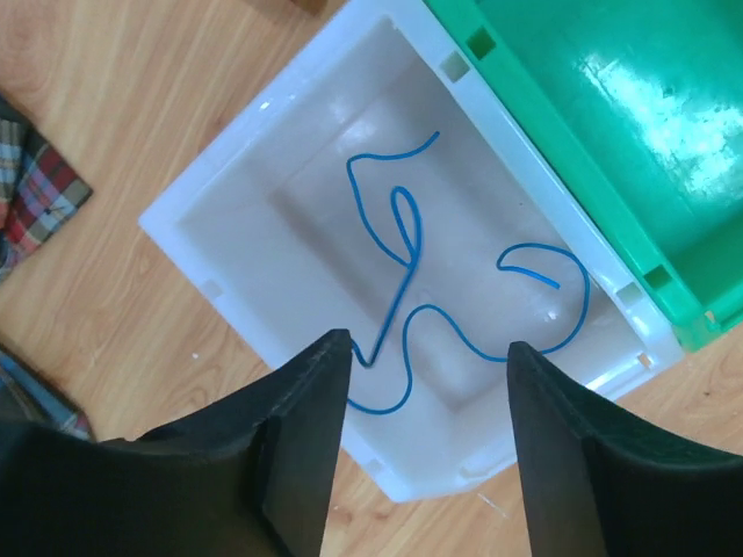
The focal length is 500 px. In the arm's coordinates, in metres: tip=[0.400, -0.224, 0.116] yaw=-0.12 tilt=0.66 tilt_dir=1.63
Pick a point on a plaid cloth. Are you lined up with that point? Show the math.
Plaid cloth: at (9, 192)
Spot straight below the gripper: (459, 276)
Gap right in the image ≈ -0.227 m
Gap up in the image ≈ 0.037 m
Image right, in the arm's axes = (cos(yaw), sin(yaw)) = (cos(-0.12), sin(-0.12)) = (0.993, -0.120)
Image up, in the arm's axes = (-sin(yaw), cos(yaw)) = (0.120, 0.993)
Move = gap right × image right + gap up × image up = -0.227 × (0.993, -0.120) + 0.037 × (0.120, 0.993) = (-0.221, 0.064) m
Target = tip + move = (0.400, -0.224) + (-0.221, 0.064) = (0.179, -0.160) m
Length of the move = √((-0.221)² + 0.064²) = 0.230 m
Lined up (within 0.02 m)? 0.230 ≥ 0.02, so no
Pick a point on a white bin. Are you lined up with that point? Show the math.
White bin: at (255, 225)
Spot straight below the gripper: (459, 276)
Gap right in the image ≈ -0.085 m
Gap up in the image ≈ 0.026 m
Image right, in the arm's axes = (cos(yaw), sin(yaw)) = (cos(-0.12), sin(-0.12)) = (0.993, -0.120)
Image up, in the arm's axes = (-sin(yaw), cos(yaw)) = (0.120, 0.993)
Move = gap right × image right + gap up × image up = -0.085 × (0.993, -0.120) + 0.026 × (0.120, 0.993) = (-0.081, 0.036) m
Target = tip + move = (0.400, -0.224) + (-0.081, 0.036) = (0.319, -0.188) m
Length of the move = √((-0.081)² + 0.036²) = 0.089 m
Lined up (within 0.02 m)? 0.089 ≥ 0.02, so no
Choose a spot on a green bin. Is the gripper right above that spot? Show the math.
Green bin: at (713, 113)
Spot straight below the gripper: (459, 276)
Gap right in the image ≈ 0.107 m
Gap up in the image ≈ 0.076 m
Image right, in the arm's axes = (cos(yaw), sin(yaw)) = (cos(-0.12), sin(-0.12)) = (0.993, -0.120)
Image up, in the arm's axes = (-sin(yaw), cos(yaw)) = (0.120, 0.993)
Move = gap right × image right + gap up × image up = 0.107 × (0.993, -0.120) + 0.076 × (0.120, 0.993) = (0.115, 0.063) m
Target = tip + move = (0.400, -0.224) + (0.115, 0.063) = (0.515, -0.161) m
Length of the move = √(0.115² + 0.063²) = 0.131 m
Lined up (within 0.02 m)? 0.131 ≥ 0.02, so no
